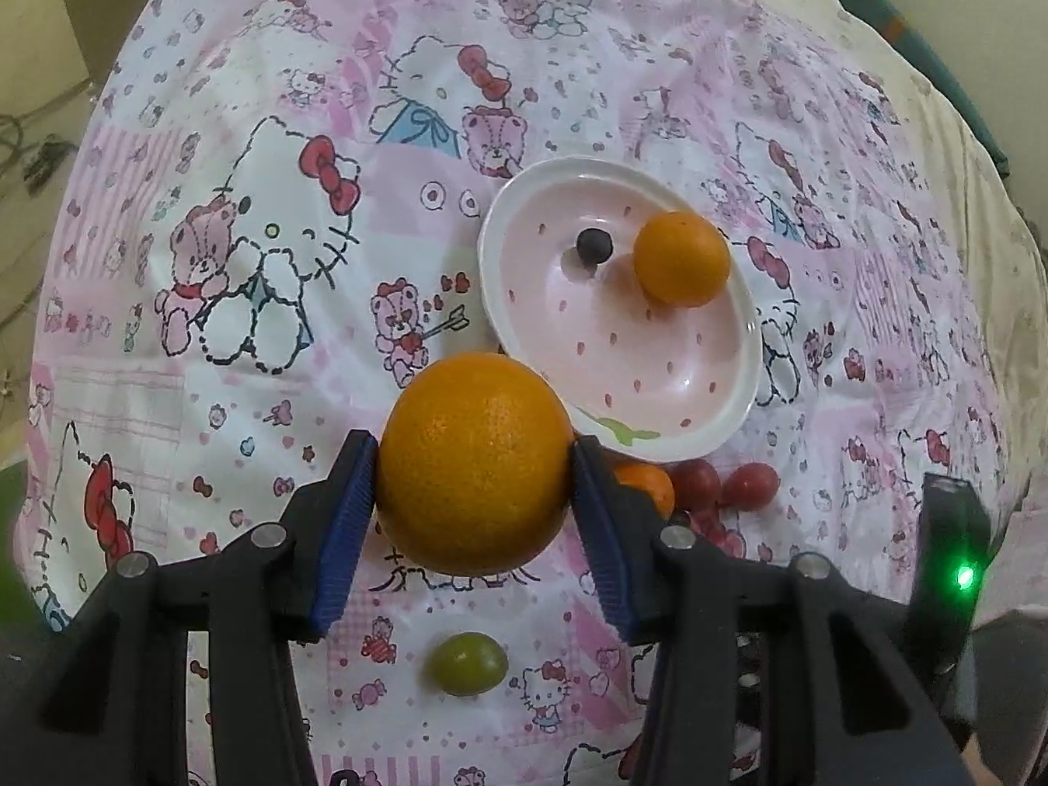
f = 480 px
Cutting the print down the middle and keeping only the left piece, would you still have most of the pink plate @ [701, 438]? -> no
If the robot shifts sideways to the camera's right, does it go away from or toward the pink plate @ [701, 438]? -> toward
